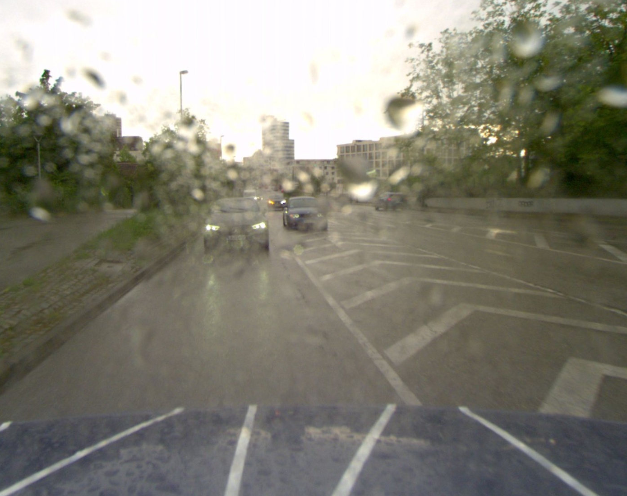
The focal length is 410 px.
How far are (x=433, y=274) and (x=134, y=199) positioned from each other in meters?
44.1

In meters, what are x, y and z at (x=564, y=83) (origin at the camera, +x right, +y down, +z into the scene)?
(12.26, -8.36, 21.86)

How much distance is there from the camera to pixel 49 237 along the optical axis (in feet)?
38.3

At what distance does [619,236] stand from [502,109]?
17.9 meters

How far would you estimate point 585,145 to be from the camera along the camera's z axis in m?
20.9

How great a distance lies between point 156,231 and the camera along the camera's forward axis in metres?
12.5

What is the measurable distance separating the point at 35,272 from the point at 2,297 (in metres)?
1.57

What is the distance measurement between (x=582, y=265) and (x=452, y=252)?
110 inches

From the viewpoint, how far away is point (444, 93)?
3585cm

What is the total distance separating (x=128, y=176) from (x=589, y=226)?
42.3m

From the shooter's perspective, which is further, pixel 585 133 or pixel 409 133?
pixel 409 133

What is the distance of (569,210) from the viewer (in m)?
23.7

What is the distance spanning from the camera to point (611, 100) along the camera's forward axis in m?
20.5

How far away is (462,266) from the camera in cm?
947

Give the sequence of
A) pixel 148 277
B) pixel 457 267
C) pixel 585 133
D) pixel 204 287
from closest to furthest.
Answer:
pixel 204 287 → pixel 148 277 → pixel 457 267 → pixel 585 133

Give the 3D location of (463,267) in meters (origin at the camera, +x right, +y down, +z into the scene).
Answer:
(3.02, 0.35, 9.33)

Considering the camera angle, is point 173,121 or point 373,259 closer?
point 373,259

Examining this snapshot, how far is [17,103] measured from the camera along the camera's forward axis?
21444mm

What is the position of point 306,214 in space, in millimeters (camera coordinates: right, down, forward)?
(-484, -1500, 17692)

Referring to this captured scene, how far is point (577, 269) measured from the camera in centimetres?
907

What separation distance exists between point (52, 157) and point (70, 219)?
579cm

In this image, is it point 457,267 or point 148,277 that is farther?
point 457,267

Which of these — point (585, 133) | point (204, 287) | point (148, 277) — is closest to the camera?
point (204, 287)
